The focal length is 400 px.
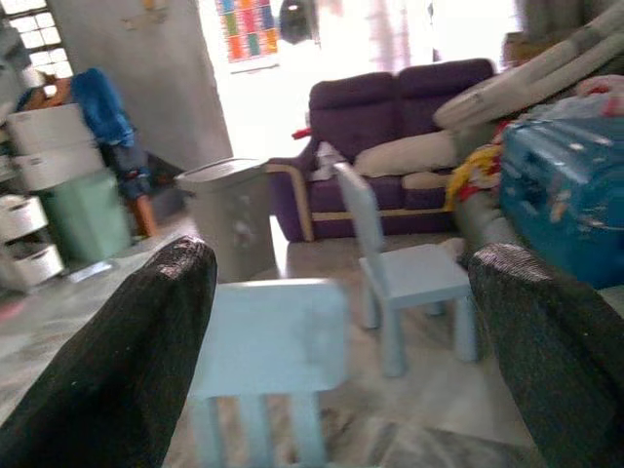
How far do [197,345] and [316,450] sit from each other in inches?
27.07

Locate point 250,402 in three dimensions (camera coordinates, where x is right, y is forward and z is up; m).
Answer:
(-0.108, 0.674, -0.291)

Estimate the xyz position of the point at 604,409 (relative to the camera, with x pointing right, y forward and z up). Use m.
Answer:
(0.045, 0.061, -0.027)

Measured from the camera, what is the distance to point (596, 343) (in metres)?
0.061

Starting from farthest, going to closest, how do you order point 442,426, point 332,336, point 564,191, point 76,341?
point 442,426 > point 564,191 > point 332,336 > point 76,341

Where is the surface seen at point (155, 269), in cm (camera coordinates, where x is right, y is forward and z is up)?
(-3.1, 7.8, -0.8)

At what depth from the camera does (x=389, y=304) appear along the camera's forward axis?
1144mm

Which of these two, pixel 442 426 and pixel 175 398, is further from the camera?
pixel 442 426

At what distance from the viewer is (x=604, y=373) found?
60mm

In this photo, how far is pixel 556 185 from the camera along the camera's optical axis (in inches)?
33.28

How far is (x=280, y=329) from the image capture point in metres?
0.633

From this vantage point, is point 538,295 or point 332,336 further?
point 332,336

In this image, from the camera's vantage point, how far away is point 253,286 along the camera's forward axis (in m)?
0.631

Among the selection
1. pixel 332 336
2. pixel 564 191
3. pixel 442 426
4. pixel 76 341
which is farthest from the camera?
pixel 442 426

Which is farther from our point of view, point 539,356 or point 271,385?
point 271,385

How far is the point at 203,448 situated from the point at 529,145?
992mm

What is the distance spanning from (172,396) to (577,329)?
2.77 inches

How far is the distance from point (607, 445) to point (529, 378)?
0.052 ft

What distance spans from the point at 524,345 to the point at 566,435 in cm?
1.6

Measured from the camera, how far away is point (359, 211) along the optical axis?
3.689 feet

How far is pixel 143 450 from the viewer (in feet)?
0.211

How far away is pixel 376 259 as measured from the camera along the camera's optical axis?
1110 millimetres

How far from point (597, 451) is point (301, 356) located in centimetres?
60.1
